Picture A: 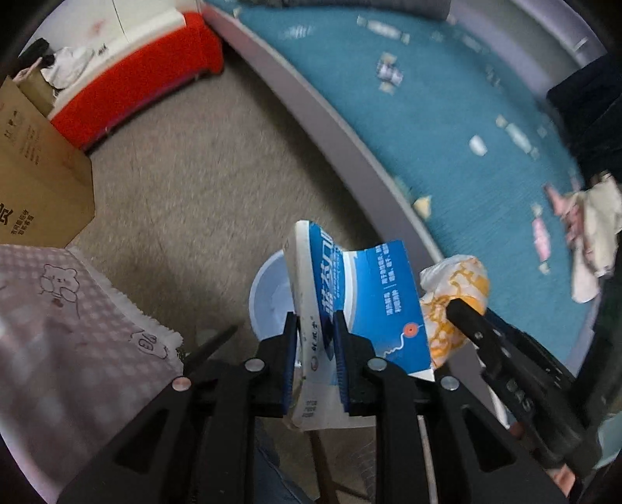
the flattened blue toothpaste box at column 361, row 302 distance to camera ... 13.9 cm
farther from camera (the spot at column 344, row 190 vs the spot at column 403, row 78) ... the spot at column 344, row 190
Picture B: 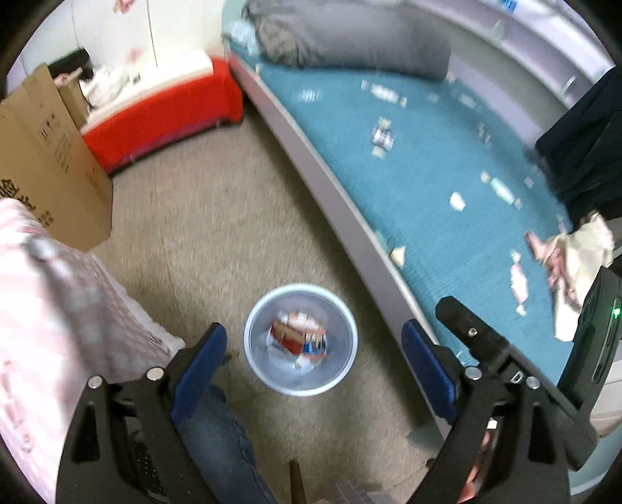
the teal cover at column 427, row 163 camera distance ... 51.8 cm
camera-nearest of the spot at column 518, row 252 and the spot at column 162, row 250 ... the spot at column 518, row 252
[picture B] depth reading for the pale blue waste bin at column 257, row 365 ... 45.6 cm
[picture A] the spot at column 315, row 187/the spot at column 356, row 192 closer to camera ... the spot at column 356, row 192
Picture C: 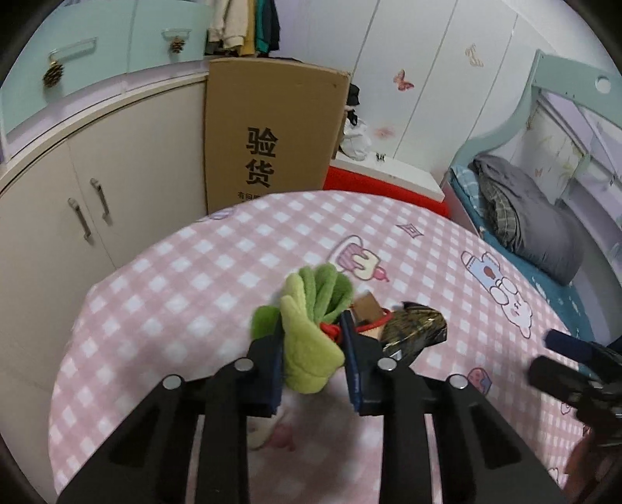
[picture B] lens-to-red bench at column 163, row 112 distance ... 76.1 cm
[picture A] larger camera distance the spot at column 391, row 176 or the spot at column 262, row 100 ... the spot at column 262, row 100
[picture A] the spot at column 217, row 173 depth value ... 74.1 cm
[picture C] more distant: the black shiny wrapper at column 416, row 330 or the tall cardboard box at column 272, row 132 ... the tall cardboard box
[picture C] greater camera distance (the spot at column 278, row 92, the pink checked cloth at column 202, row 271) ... the spot at column 278, row 92
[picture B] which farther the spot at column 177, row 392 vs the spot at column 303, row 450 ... the spot at column 303, row 450
